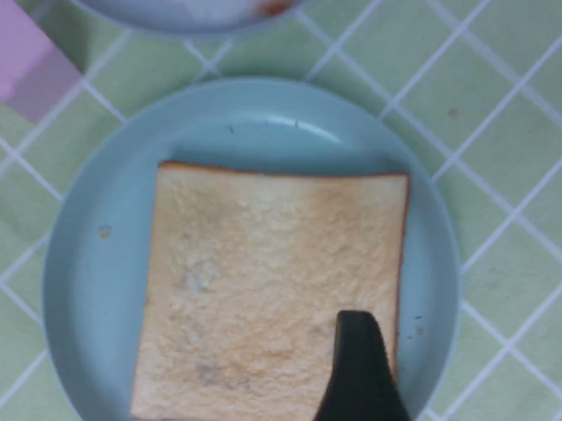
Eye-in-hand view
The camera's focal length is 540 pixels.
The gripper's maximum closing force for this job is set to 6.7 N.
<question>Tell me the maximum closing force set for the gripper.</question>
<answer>6.7 N</answer>
<question>I want to know how far the spot at (283, 205) is from the camera. Report lengths in millimetres. No need to be exact.</question>
<answer>247mm</answer>
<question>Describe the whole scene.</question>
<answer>A light blue plate holding a slice of toasted-looking bread rests on a green surface with a pattern of pale crossing lines. Part of another dish and a pink block are visible near the top of the view. A dark gripper finger comes in from the bottom edge, over the bread.</answer>
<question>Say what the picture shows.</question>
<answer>A slice of bread sits on a blue plate on a green checked surface, with a dark gripper finger reaching in from the bottom.</answer>
<question>More than 500mm between the camera and the green checked cloth at (516, 173)? Yes or no?</question>
<answer>no</answer>
<question>Camera distance of the pink block at (5, 56), in millimetres? No need to be exact.</question>
<answer>245mm</answer>
<question>What's the depth to the spot at (90, 353), in millimetres? No need to be exact.</question>
<answer>261mm</answer>
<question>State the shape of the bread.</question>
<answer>The bread is roughly square.</answer>
